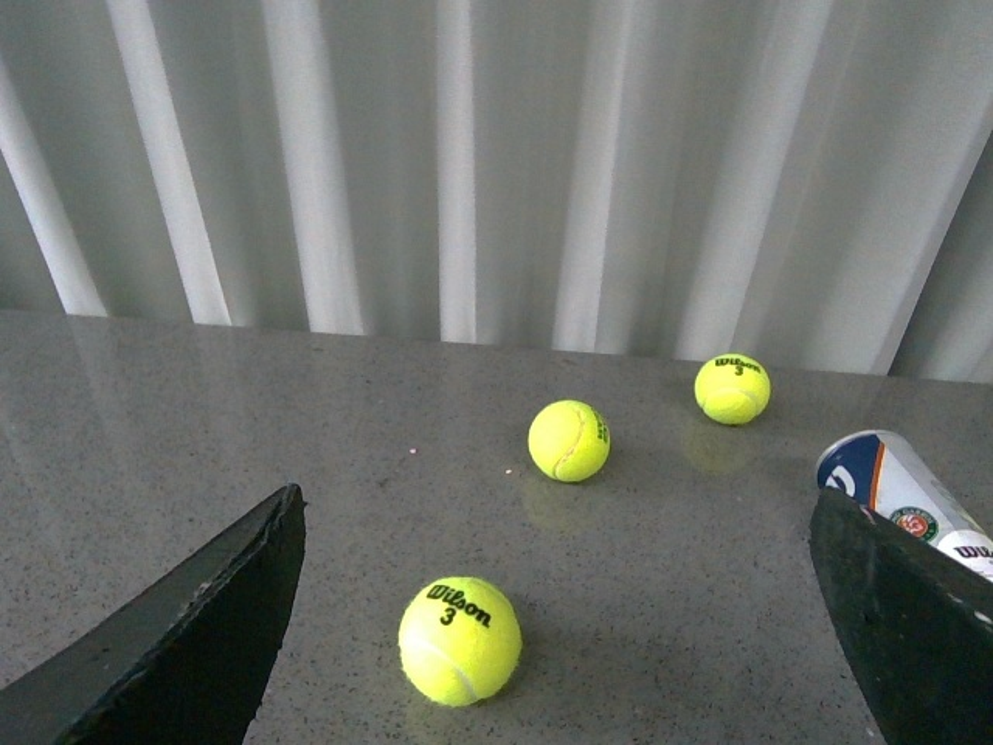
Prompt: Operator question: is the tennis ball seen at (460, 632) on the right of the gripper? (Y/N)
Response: N

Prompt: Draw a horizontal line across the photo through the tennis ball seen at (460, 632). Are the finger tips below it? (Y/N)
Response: N.

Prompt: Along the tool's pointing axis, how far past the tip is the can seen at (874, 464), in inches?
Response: 9.8 inches forward.

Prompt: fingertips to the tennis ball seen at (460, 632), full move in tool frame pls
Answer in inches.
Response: Shift 1.1 inches to the left, 8.3 inches down and 5.5 inches forward.

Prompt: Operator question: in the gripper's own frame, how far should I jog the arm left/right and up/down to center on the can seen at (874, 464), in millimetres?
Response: To line the gripper up with the can seen at (874, 464) in its own frame, it should move 244 millimetres to the right and 184 millimetres down.

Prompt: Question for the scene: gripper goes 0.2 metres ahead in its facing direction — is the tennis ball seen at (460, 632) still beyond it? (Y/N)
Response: N

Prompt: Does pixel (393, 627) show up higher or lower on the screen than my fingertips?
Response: In the 2D image, pixel (393, 627) appears lower than the fingertips.

